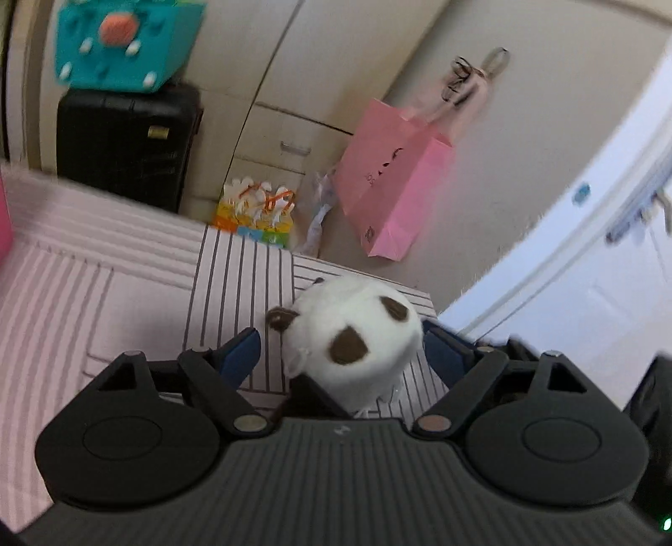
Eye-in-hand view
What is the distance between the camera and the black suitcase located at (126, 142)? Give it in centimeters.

53.1

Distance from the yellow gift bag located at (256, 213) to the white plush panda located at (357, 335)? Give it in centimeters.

86.2

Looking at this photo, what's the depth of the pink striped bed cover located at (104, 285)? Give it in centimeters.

14.7

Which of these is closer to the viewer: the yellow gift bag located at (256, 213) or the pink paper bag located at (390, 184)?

pink paper bag

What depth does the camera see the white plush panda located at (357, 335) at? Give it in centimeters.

14.4

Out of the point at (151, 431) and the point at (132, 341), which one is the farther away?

point at (132, 341)

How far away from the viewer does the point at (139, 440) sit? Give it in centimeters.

4.4

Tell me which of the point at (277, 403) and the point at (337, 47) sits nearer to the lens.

point at (277, 403)

